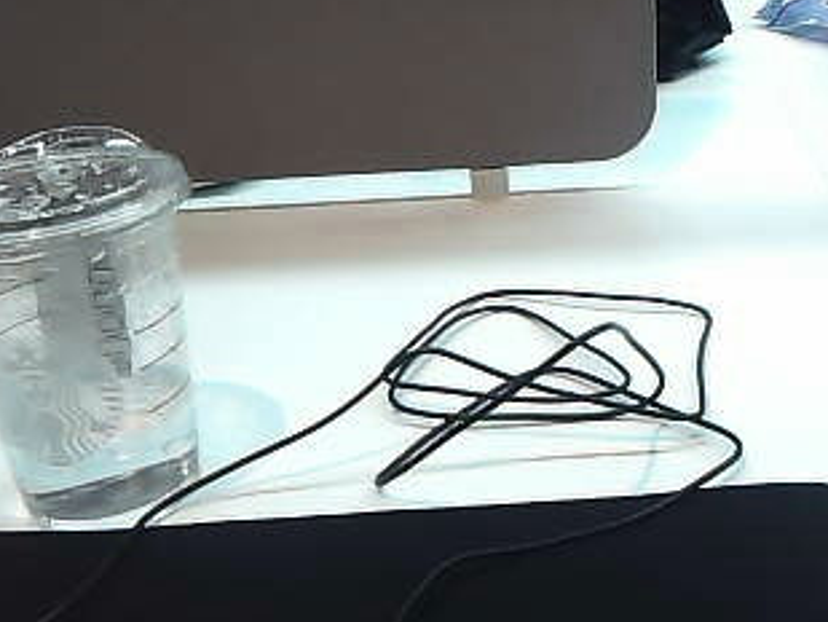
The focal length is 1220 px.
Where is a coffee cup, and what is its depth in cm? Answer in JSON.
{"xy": [54, 328], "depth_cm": 40.0}
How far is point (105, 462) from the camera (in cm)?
43.8
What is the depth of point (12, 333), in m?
0.40
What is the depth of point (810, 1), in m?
1.05
